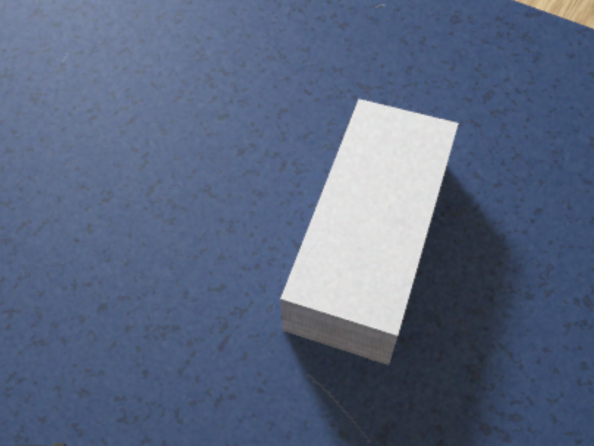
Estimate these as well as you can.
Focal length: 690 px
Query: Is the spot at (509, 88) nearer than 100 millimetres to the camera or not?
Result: nope
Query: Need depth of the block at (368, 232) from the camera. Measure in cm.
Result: About 15.8 centimetres.
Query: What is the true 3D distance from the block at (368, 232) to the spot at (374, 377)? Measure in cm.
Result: Roughly 3.3 centimetres in a straight line.
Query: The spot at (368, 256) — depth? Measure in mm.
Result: The camera is 154 millimetres from the spot at (368, 256).
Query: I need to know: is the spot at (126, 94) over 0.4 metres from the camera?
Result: nope
